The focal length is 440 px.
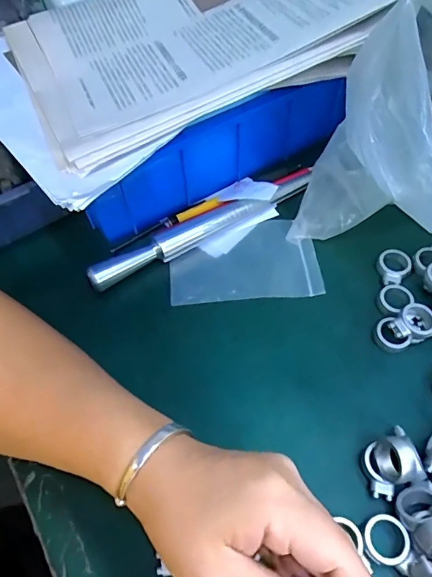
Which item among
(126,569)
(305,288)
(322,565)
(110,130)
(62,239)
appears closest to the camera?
(322,565)

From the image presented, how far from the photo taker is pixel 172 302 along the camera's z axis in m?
0.35

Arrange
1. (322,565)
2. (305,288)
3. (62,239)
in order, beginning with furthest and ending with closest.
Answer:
(62,239)
(305,288)
(322,565)

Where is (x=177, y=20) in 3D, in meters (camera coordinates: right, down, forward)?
(-0.032, -0.227, 0.375)

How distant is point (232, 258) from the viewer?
0.38 meters

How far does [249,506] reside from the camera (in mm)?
193

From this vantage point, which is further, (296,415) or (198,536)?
(296,415)

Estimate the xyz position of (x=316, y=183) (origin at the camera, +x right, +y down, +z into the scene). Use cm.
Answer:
(9.1, -9.5, 40.0)

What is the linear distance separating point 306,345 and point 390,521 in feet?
0.41

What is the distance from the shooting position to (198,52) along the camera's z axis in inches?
13.62

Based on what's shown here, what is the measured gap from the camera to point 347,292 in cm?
35.5

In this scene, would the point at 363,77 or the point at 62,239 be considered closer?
the point at 363,77

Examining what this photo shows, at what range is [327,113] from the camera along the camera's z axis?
40.4 centimetres

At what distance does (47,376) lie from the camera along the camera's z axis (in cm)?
26.0

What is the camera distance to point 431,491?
26.8 centimetres

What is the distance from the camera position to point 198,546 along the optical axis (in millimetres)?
195

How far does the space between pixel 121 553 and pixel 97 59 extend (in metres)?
0.37

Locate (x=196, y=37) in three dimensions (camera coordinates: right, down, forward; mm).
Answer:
(-16, -202, 356)

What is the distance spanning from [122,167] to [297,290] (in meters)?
0.16

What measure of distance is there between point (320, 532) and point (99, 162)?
25.5 centimetres

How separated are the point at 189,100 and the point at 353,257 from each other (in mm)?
181

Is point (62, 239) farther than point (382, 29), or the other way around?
point (62, 239)

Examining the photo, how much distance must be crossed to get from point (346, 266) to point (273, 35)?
0.19 meters
